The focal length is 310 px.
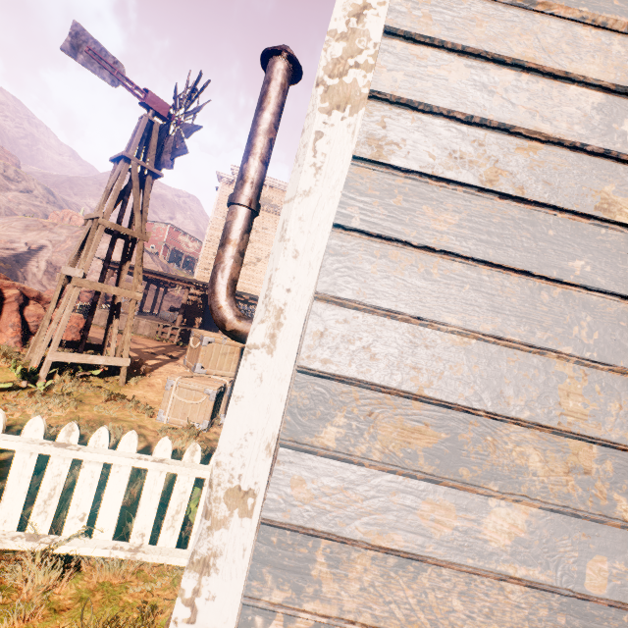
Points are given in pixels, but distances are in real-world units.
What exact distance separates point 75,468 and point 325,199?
4711mm

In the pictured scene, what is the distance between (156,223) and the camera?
168ft

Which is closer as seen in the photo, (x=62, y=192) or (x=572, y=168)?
(x=572, y=168)

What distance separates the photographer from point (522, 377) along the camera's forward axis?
3.00ft

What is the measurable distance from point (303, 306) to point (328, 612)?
2.72 feet

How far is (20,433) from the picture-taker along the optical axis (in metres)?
4.55

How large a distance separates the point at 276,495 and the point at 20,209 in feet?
253

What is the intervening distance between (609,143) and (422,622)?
1495 mm

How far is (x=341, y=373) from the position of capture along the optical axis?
0.89 m

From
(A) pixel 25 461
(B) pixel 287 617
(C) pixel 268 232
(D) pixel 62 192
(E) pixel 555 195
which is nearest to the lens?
(B) pixel 287 617

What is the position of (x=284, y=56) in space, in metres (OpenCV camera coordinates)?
(-0.19, -1.66, 2.03)

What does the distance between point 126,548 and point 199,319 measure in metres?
20.7

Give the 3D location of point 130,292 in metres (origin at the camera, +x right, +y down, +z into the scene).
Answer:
(-4.44, -0.51, 7.57)

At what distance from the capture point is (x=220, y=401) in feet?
21.9

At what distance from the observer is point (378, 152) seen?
940 mm

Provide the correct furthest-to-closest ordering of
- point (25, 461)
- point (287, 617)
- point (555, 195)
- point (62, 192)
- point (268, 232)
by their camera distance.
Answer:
point (62, 192) → point (268, 232) → point (25, 461) → point (555, 195) → point (287, 617)

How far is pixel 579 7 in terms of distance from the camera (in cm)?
99

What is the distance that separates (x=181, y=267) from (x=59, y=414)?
167 ft

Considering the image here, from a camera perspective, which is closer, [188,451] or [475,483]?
[475,483]

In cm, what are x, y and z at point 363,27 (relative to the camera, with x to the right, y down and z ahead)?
(15, -86, 94)

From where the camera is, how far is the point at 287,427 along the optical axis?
34.6 inches

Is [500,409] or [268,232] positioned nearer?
[500,409]

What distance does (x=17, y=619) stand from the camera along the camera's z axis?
205 centimetres
